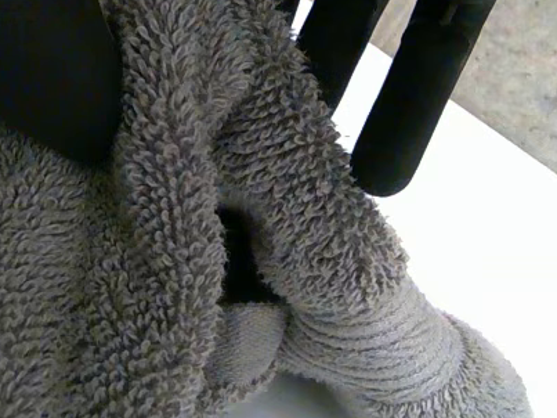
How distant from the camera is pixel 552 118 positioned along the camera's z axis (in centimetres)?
66.1

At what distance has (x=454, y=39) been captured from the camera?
0.123 m

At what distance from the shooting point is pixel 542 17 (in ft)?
2.081

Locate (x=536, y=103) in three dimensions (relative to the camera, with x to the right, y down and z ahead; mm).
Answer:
(297, -124, 662)

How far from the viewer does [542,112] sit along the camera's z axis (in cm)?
66.4

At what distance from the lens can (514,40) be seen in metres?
0.655

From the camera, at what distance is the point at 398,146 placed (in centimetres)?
12.9

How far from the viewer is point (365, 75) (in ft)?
1.962

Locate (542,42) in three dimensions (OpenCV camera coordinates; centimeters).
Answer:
(29.6, -18.9, 64.2)

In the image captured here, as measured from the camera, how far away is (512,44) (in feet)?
2.157

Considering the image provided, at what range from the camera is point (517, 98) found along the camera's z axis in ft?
2.204

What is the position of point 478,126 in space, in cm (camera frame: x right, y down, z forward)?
(23.5, -9.8, 67.1)
